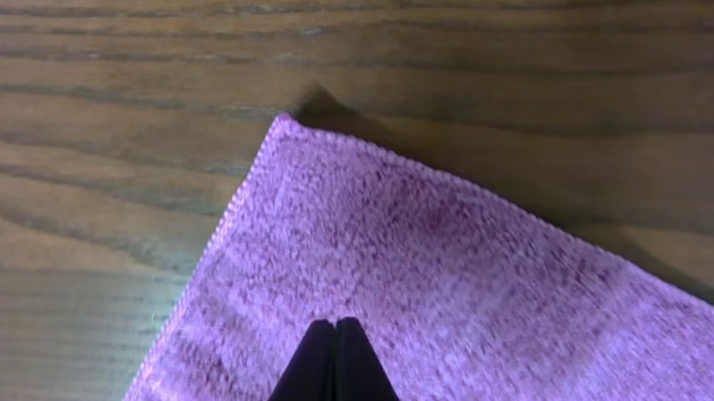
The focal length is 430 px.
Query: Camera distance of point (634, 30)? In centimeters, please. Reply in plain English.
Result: Point (634, 30) has a depth from the camera of 12.3 cm.
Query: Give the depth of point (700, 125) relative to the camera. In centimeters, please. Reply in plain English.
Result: Point (700, 125) appears at a camera distance of 12.4 cm.
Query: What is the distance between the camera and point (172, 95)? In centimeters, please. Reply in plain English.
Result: Seen from the camera, point (172, 95) lies at a depth of 13.3 cm.
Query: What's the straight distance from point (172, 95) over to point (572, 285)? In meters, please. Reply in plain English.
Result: Point (172, 95) and point (572, 285) are 0.135 m apart.
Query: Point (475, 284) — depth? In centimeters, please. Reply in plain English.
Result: The range from the camera to point (475, 284) is 13.0 cm.
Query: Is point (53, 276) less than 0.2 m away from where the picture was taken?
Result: yes
